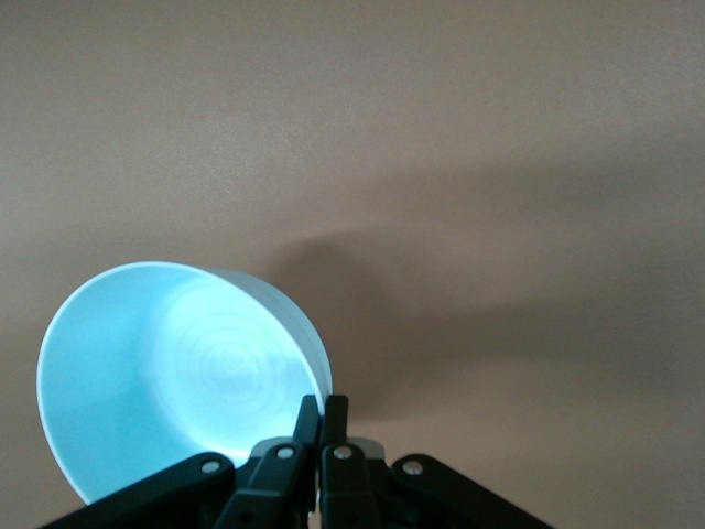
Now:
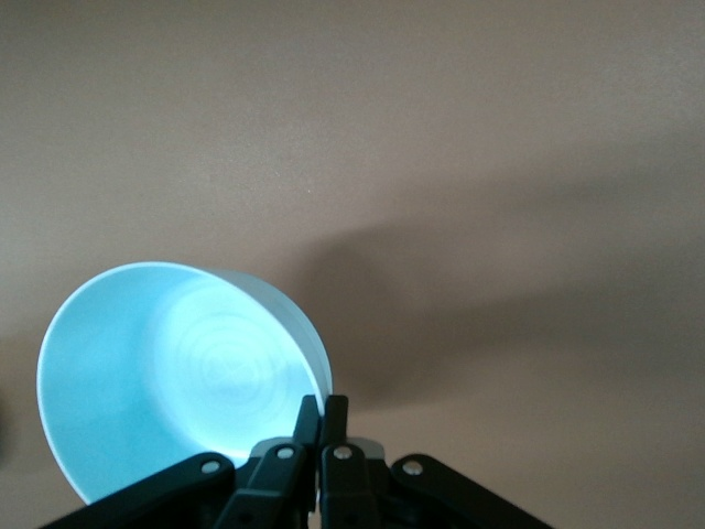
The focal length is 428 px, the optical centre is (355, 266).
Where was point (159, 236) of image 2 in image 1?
[68, 230]
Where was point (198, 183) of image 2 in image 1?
[110, 176]
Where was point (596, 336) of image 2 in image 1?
[521, 363]
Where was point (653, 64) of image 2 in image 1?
[592, 81]
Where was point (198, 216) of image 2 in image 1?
[110, 212]
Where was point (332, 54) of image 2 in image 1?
[254, 45]
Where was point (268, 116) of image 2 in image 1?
[185, 108]
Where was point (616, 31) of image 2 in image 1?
[555, 42]
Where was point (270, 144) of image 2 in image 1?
[187, 140]
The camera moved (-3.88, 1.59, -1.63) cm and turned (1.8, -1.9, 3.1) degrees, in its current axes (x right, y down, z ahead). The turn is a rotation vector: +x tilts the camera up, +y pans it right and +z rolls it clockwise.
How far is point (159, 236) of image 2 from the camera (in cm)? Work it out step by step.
Same point in image 1: (68, 230)
Lens distortion: small
With the camera's turn undone = (68, 230) rotated by (-1.8, 1.9, -3.1) degrees = (87, 259)
Parallax in x = 87 - 159 = -72 px
Pixels from centre = 87 - 355 = -268 px
Depth = (focal length * move right - pixels from centre * move ahead) / parallax = (428 * (-3.88) - (-268) * (-1.63)) / (-72) = (-1660.64 - 436.84) / (-72) = -2097.48 / (-72) = 29.1 cm
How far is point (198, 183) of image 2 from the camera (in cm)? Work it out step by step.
Same point in image 1: (110, 176)
Lens distortion: small
With the camera's turn undone = (110, 176) rotated by (-1.8, 1.9, -3.1) degrees = (126, 204)
Parallax in x = 126 - 198 = -72 px
Pixels from centre = 126 - 355 = -229 px
Depth = (focal length * move right - pixels from centre * move ahead) / parallax = (428 * (-3.88) - (-229) * (-1.63)) / (-72) = (-1660.64 - 373.27) / (-72) = -2033.91 / (-72) = 28.2 cm
